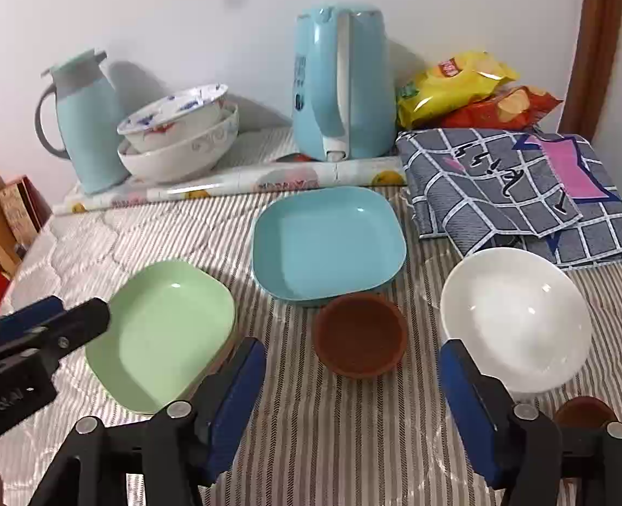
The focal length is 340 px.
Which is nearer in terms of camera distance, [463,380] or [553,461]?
[553,461]

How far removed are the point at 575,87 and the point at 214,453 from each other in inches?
26.88

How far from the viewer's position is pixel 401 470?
0.193m

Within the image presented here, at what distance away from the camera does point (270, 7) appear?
41.2 cm

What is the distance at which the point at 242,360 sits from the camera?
0.323 feet

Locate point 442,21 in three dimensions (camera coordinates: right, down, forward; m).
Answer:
(0.190, -0.361, 0.399)

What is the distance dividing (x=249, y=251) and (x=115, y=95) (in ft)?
1.310

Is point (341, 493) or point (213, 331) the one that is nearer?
point (341, 493)

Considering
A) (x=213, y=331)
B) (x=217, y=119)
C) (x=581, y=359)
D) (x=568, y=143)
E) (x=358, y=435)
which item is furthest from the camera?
(x=217, y=119)

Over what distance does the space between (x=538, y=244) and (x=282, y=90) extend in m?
0.446

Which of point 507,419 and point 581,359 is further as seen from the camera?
point 581,359

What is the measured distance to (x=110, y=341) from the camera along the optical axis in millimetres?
282

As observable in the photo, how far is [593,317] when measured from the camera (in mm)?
235

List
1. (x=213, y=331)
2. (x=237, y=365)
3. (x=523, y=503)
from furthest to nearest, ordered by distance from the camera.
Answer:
(x=213, y=331) > (x=237, y=365) > (x=523, y=503)

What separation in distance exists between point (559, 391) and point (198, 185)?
460 mm

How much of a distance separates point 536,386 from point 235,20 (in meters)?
0.587

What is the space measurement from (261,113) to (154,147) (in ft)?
0.701

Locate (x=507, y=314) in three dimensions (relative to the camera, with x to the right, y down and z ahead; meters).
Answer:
(0.158, 0.051, 0.236)

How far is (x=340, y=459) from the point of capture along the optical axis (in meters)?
0.207

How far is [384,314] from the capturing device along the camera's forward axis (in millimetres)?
256

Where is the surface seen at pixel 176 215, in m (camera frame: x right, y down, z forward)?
(-0.181, -0.050, 0.423)

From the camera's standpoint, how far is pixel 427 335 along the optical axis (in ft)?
0.862

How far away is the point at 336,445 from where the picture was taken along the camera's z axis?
8.45 inches
